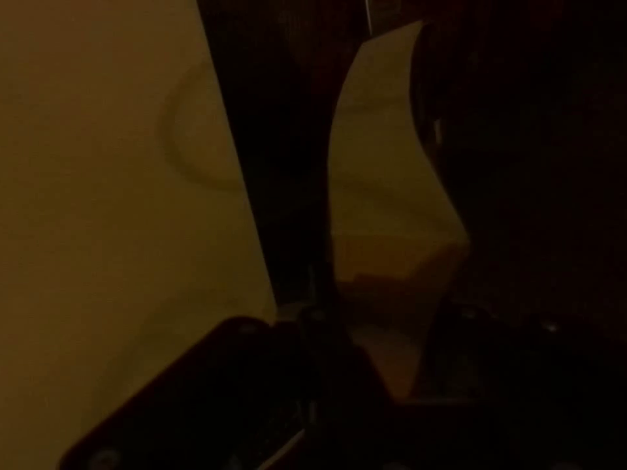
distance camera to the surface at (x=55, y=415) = 0.28 m.
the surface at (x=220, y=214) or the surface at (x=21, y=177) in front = The surface at (x=21, y=177).
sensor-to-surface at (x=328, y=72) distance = 0.45 m.
